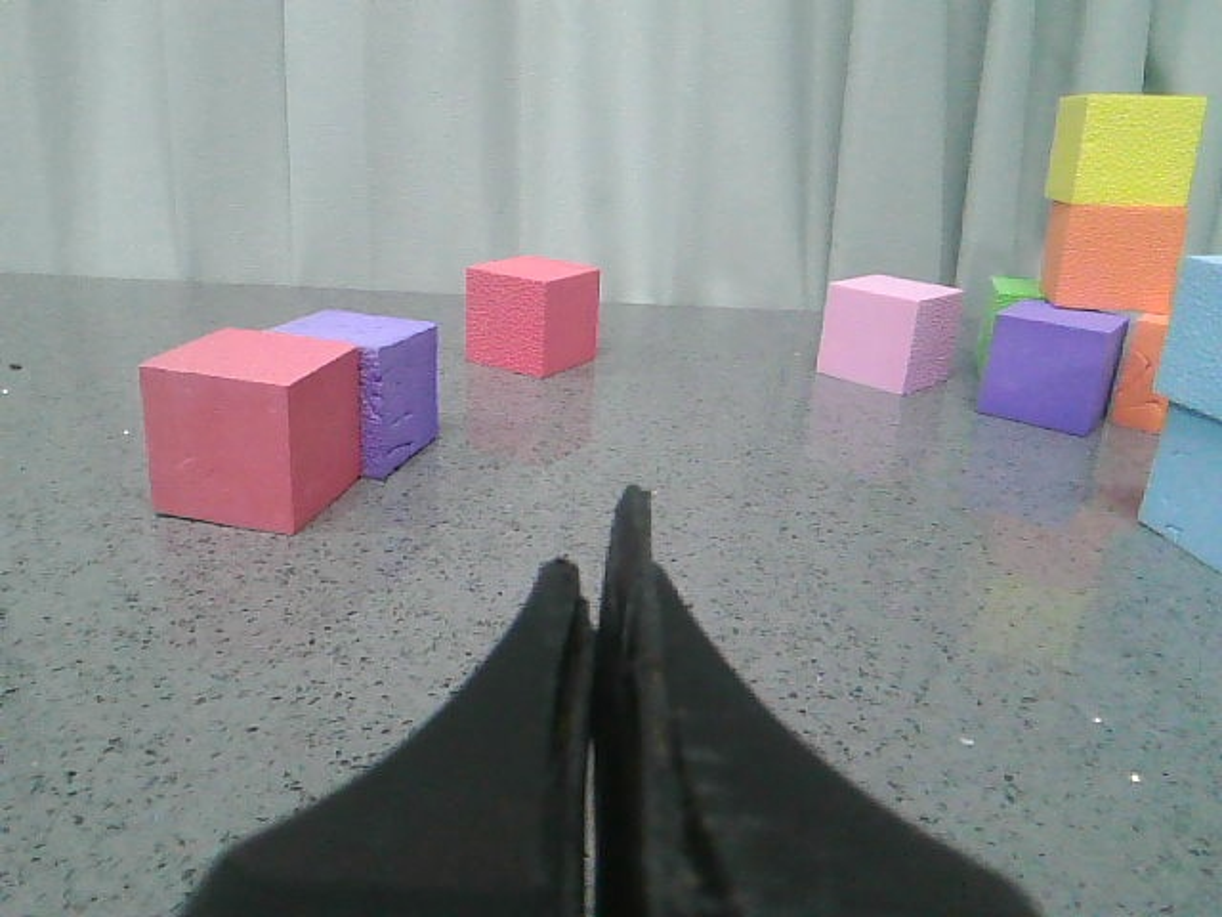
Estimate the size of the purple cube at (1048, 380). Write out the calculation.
Real size ≈ 6.5 cm
Endpoints: (1038, 424), (1064, 310)
Size in the image = √((1064 − 1038)² + (424 − 310)²) = 117 px
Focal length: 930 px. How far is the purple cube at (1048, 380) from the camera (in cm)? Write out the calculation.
Distance from the camera = focal length × real size ÷ size in the image = 930 × 6.5 ÷ 117 = 51.7 cm
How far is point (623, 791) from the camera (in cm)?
8.1
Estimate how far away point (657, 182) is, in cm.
76.8
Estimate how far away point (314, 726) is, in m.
0.259
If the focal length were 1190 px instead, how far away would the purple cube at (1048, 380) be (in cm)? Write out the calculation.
Distance from the camera = focal length × real size ÷ size in the image = 1190 × 6.5 ÷ 117 = 66.1 cm
